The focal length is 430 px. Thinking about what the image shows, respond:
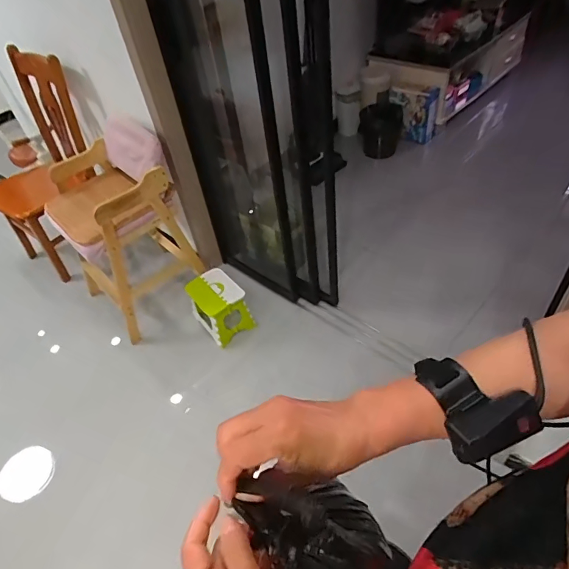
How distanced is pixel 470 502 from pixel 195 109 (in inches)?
64.10

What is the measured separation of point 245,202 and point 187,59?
0.734m

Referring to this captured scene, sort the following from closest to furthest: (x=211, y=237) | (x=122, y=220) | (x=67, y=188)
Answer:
(x=122, y=220)
(x=67, y=188)
(x=211, y=237)

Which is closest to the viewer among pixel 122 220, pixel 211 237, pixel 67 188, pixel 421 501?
pixel 421 501

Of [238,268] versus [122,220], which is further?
[238,268]

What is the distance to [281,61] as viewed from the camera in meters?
1.264

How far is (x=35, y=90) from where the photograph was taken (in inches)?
78.51

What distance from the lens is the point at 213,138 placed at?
1.795 meters

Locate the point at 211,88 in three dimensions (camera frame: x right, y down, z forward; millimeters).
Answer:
(-277, -739, 1607)

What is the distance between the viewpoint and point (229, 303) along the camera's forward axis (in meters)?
1.679

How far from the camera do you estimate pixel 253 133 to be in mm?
1861

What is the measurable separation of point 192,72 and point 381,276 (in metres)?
1.214

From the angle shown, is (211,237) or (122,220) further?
(211,237)

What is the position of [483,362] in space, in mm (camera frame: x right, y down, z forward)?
(174, 68, 372)

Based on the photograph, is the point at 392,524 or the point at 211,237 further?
the point at 211,237

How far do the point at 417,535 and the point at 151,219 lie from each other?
1.449 metres

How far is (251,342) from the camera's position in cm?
178.3

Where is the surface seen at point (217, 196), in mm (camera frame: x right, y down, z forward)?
(-315, -416, 2011)

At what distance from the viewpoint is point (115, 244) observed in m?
1.596

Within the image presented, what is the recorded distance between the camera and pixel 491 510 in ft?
1.174

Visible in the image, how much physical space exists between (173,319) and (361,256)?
99.5 cm

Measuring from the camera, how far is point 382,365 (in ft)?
5.351

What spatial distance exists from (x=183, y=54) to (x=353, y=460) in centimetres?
155.4
